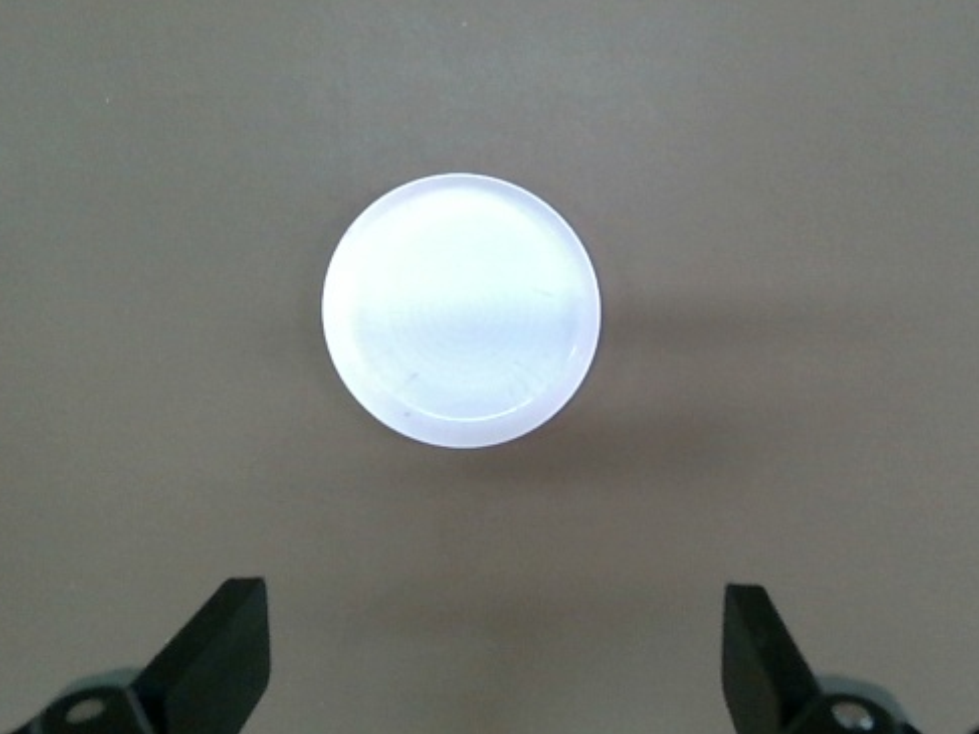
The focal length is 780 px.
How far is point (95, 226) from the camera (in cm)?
52.4
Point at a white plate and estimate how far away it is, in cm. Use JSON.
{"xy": [463, 308], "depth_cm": 53.8}
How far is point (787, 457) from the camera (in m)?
0.558
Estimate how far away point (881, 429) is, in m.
0.555
